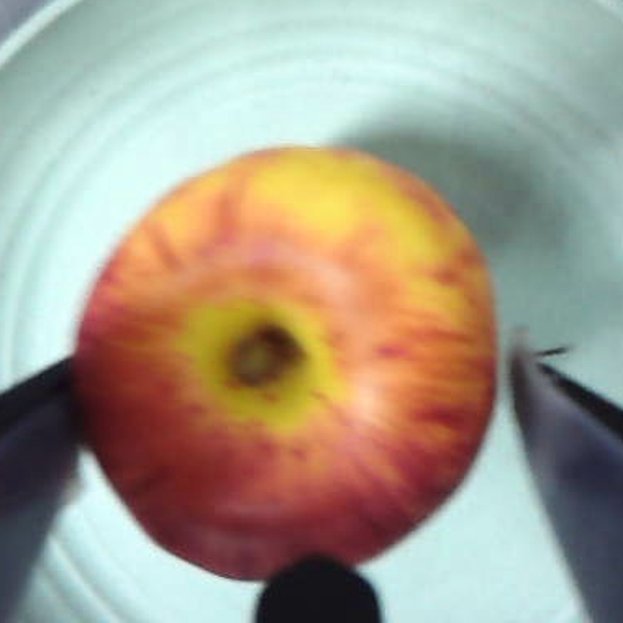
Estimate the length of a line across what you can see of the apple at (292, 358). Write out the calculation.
Actual size: about 6.4 cm
Edge pixels: (76, 392), (494, 328)
Size in the image = sqrt((494 - 76)^2 + (392 - 328)^2) = 423 px
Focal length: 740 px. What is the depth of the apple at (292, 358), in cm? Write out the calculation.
Distance from the camera = focal length * actual size / size in the image = 740 * 6.4 / 423 = 11.2 cm
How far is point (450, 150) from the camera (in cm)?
16.9
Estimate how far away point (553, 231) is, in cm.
16.5
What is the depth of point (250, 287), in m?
0.11
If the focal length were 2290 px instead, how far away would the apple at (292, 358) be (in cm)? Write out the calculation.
Distance from the camera = focal length * actual size / size in the image = 2290 * 6.4 / 423 = 34.6 cm
